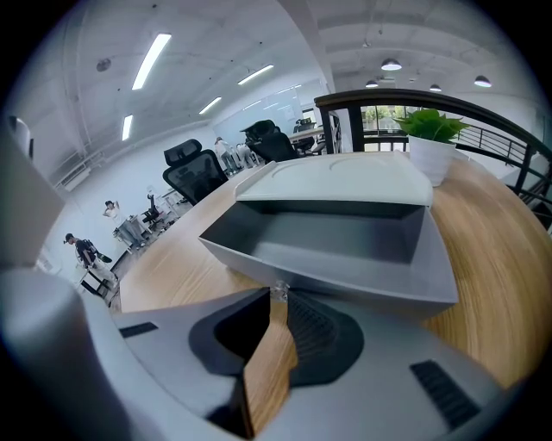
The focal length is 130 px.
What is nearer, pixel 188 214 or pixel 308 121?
pixel 188 214

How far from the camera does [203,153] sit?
1038 millimetres

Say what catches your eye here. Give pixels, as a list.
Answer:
- small clear knob [278,294]

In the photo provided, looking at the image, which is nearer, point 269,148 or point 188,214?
point 188,214

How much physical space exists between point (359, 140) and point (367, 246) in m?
0.67

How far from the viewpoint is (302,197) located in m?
0.14

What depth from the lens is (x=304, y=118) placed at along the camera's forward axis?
361.6cm

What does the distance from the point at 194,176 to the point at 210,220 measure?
942 mm

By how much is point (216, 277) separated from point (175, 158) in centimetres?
124.2

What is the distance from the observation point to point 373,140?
1.608 feet

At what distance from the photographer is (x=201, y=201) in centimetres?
53.8

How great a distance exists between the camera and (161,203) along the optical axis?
11.536 ft

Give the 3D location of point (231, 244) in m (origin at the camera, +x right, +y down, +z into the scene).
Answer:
(-0.070, 0.029, 0.191)

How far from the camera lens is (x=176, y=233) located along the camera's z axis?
0.36m

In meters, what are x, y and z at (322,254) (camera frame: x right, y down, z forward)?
(0.054, 0.036, 0.151)

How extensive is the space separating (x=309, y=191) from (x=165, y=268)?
34.5 cm

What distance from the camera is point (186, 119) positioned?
145.37 inches

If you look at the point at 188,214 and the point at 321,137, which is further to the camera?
the point at 321,137
